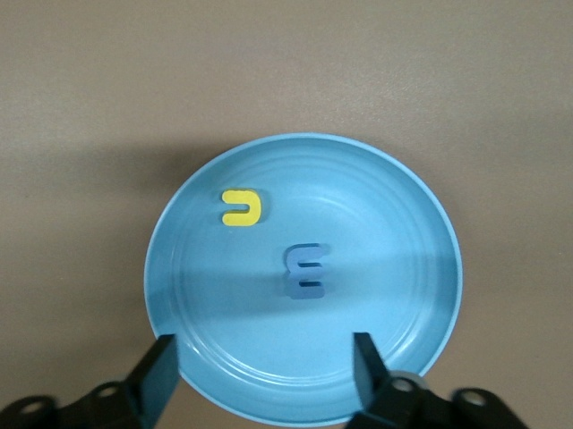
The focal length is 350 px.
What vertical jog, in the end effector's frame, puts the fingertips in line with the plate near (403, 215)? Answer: up 5.3 centimetres
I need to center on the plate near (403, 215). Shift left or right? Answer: right
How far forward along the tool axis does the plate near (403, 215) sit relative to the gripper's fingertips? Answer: 6.0 centimetres
